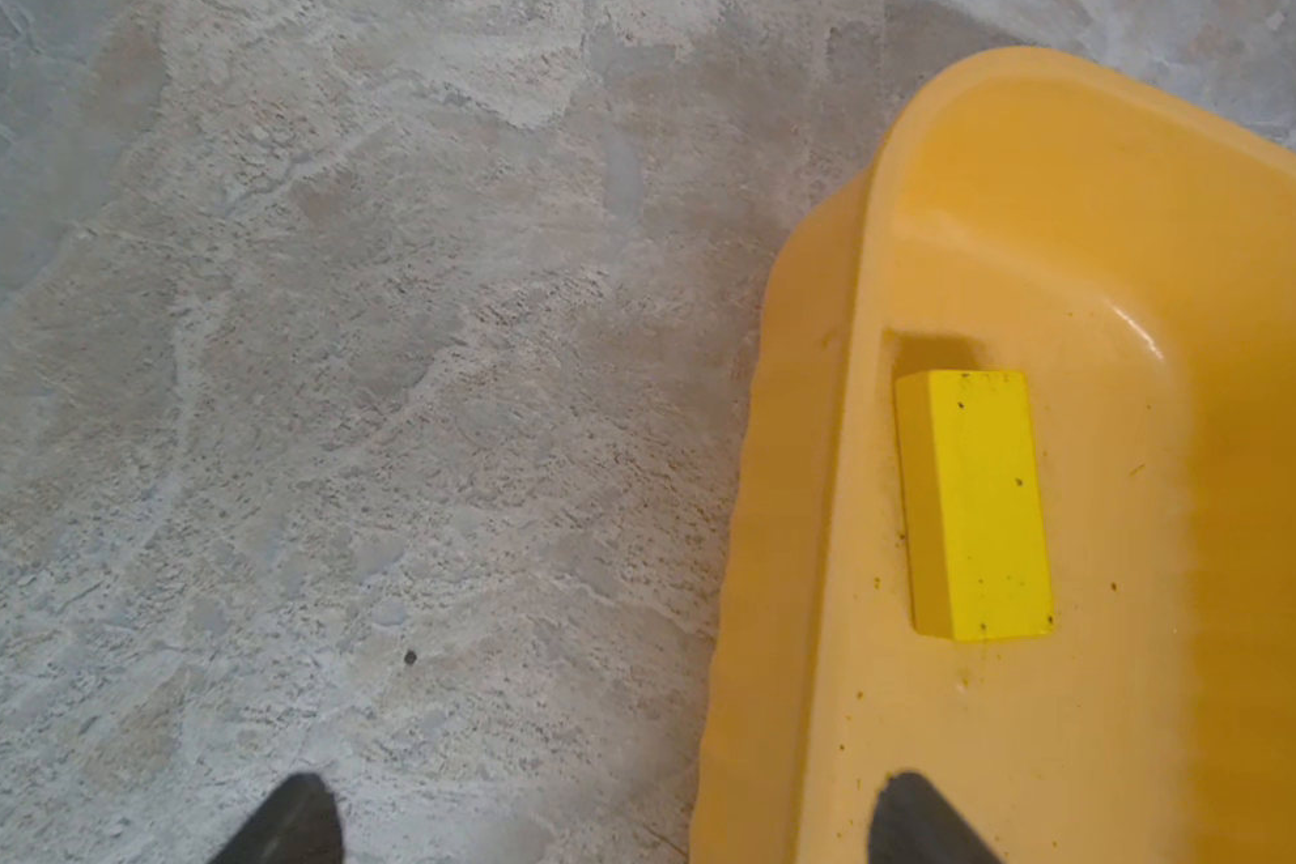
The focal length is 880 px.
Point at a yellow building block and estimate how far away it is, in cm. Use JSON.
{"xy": [971, 499], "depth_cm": 20.8}
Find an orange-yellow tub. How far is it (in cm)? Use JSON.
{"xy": [1214, 761], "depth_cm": 22.2}
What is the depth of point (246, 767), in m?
0.167
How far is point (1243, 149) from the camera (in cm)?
20.3
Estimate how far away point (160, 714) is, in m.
0.164
